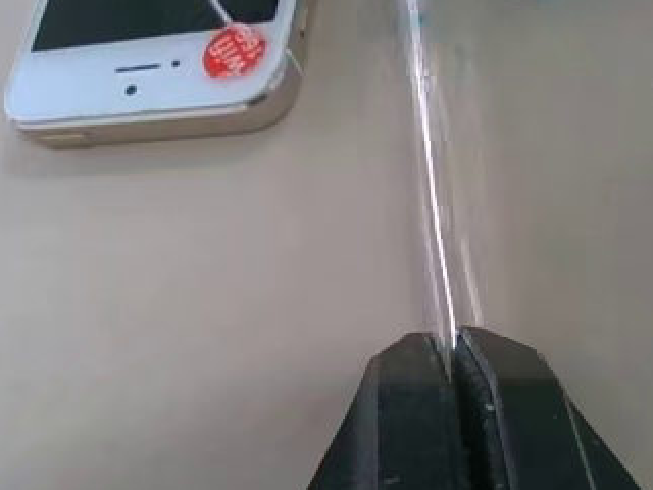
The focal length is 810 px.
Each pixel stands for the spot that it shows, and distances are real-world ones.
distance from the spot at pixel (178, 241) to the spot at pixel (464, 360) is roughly 5 centimeters
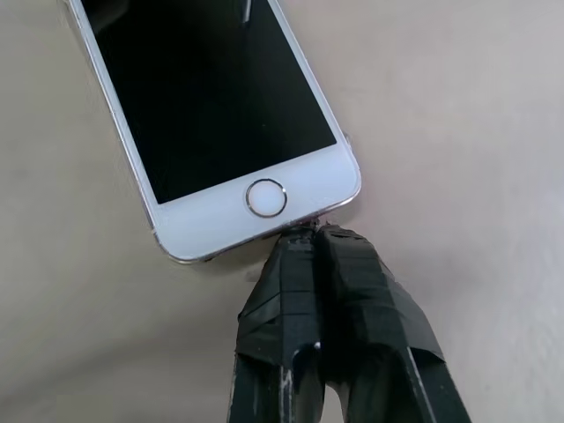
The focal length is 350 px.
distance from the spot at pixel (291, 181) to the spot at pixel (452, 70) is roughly 8 centimeters
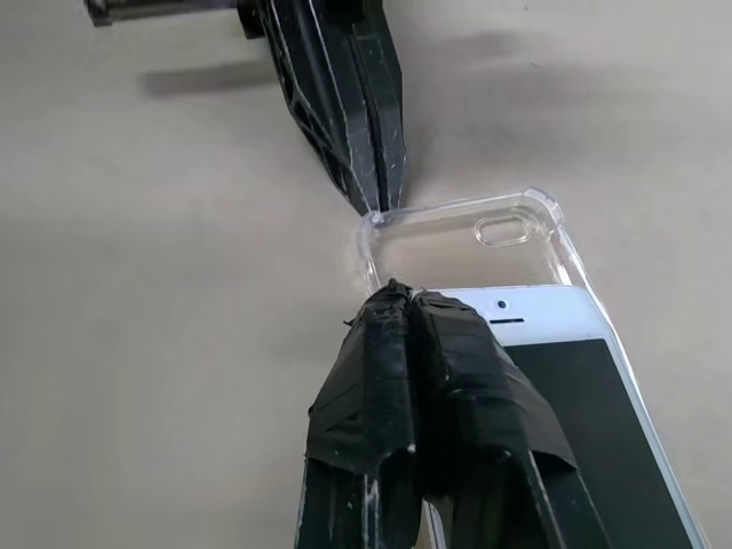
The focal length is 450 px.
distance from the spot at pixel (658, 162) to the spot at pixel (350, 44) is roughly 10 centimeters
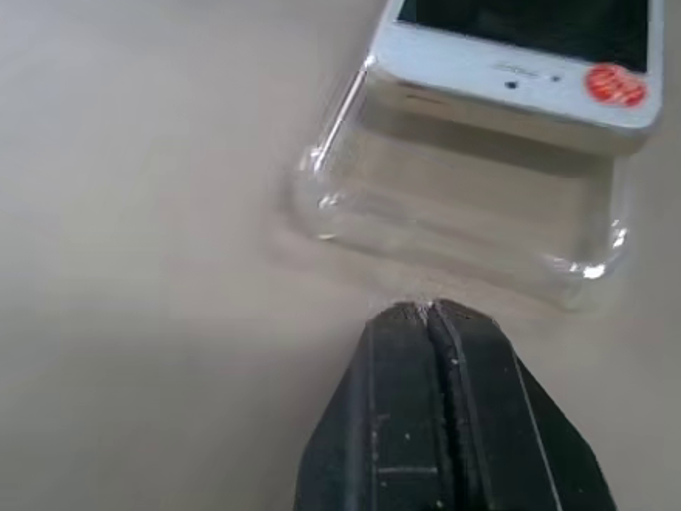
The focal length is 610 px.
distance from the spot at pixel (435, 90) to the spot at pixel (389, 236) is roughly 3 centimeters
